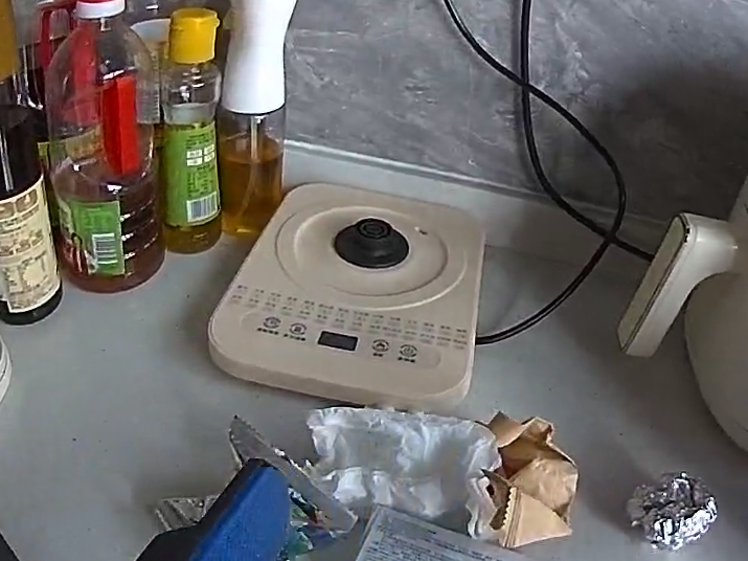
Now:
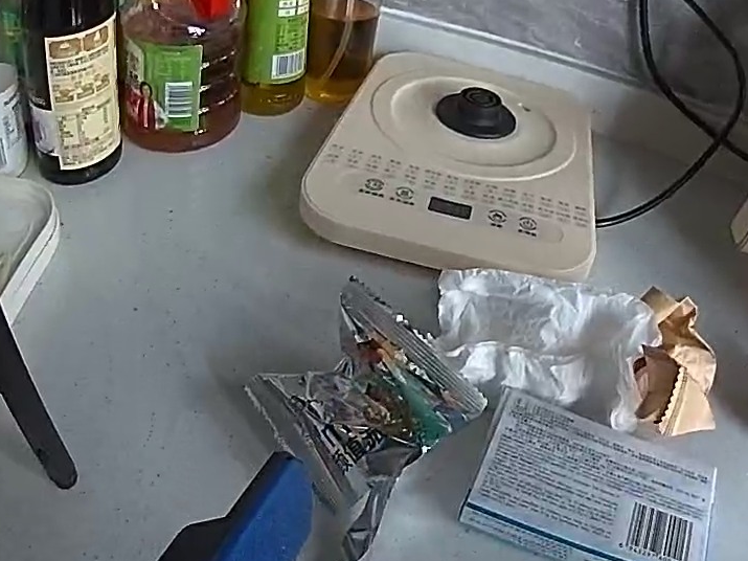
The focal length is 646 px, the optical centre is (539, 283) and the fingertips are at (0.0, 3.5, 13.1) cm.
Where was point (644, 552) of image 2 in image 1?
out of view
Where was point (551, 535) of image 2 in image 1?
out of view
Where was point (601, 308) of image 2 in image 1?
[446, 436]
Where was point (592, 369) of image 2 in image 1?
[450, 488]
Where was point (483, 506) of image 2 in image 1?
out of view
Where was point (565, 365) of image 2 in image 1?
[422, 486]
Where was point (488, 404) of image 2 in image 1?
[359, 520]
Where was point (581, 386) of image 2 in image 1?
[441, 503]
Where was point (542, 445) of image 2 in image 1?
[404, 555]
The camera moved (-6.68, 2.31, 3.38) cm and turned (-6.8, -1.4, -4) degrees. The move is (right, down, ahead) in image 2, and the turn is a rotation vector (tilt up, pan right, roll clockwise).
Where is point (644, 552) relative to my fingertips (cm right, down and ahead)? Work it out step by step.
Same point in image 1: out of view, so can't triangulate
Estimated depth ~ 24.5 cm
Right of the camera ~ 4.3 cm
Down from the camera ~ 10.9 cm
From the fingertips = (right, down, depth) - fingertips = (4.3, 10.9, 24.5) - (0.0, 3.5, 13.1) = (4.3, 7.4, 11.4) cm
Between the fingers? no
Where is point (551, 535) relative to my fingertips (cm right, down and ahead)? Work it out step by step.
Same point in image 1: out of view, so can't triangulate
Estimated depth ~ 24.1 cm
Right of the camera ~ 0.5 cm
Down from the camera ~ 9.9 cm
From the fingertips = (right, down, depth) - fingertips = (0.5, 9.9, 24.1) - (0.0, 3.5, 13.1) = (0.5, 6.4, 11.0) cm
Between the fingers? no
